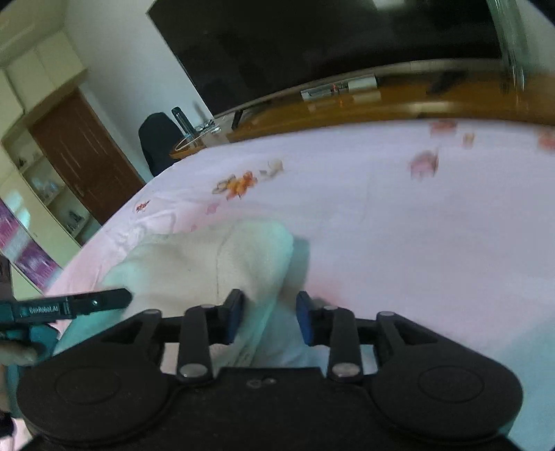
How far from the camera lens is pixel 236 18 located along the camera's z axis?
0.653 metres

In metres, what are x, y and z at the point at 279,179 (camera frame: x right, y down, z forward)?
(0.007, -0.068, 0.295)

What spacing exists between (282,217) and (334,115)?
0.557m

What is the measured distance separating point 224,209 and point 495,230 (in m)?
0.276

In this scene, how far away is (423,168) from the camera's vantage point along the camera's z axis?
0.196m

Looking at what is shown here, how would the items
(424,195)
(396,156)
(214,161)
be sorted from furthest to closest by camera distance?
(214,161) > (396,156) > (424,195)

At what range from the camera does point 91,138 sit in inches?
93.83

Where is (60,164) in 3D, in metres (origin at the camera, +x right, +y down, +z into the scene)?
(-2.419, -0.845, 2.126)

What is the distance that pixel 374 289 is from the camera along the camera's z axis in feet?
0.475

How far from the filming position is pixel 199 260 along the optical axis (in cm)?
19.0

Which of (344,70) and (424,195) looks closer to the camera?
(424,195)

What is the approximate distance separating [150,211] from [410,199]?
422 millimetres

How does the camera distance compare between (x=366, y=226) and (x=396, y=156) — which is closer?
(x=366, y=226)

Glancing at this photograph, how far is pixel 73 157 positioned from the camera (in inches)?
88.25

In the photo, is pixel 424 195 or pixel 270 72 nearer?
pixel 424 195

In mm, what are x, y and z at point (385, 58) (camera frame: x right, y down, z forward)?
(314, -502, 545)

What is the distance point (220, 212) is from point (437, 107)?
520 millimetres

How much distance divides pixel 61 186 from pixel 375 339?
3275 millimetres

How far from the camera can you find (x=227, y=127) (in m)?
1.103

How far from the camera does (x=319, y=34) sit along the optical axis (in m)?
0.589

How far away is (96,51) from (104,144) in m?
1.246

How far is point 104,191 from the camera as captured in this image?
262.5cm

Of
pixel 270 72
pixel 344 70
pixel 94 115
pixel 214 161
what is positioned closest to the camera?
pixel 214 161
